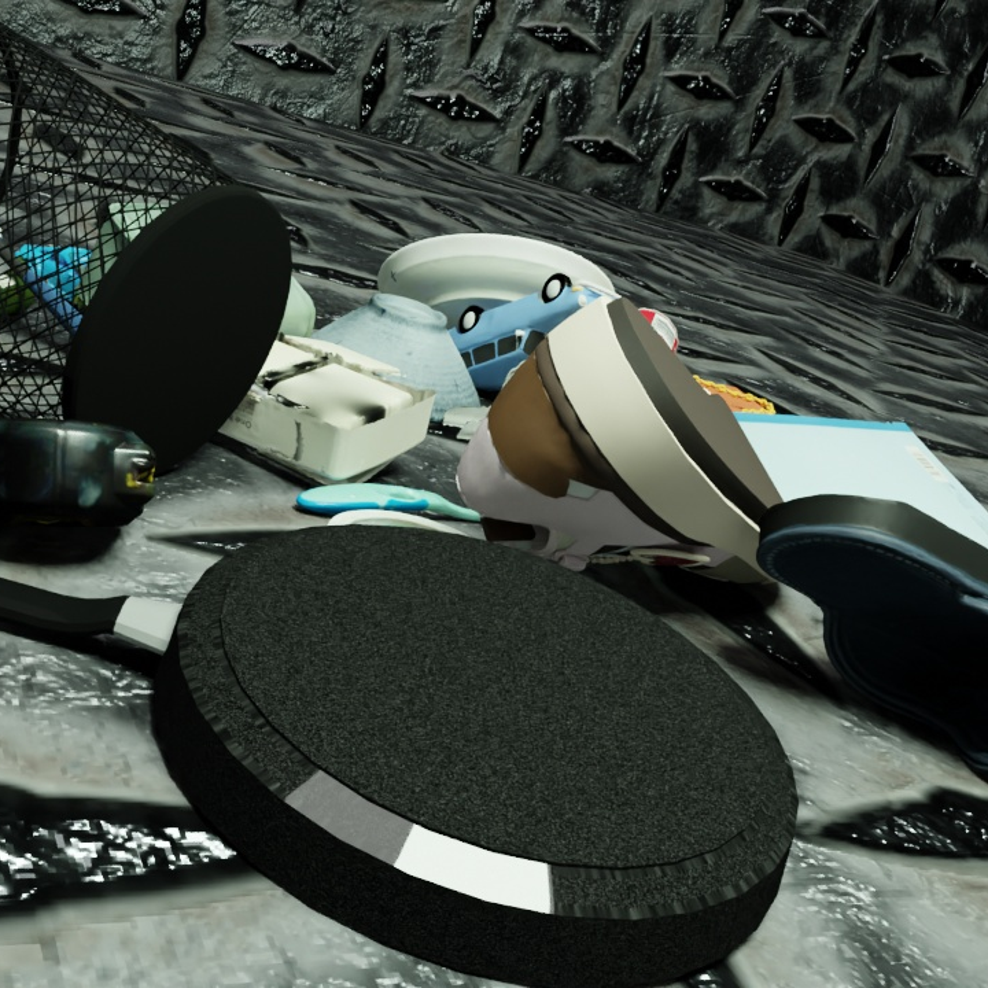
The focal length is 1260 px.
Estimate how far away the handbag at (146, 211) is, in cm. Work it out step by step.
Edge pixels: (84, 273), (316, 311)
Real size ≈ 14.7 cm
Size in the image = sqrt((316 - 84)^2 + (311 - 273)^2) = 235 px
Depth = focal length * real size / size in the image = 1260 * 14.7 / 235 = 78.8 cm
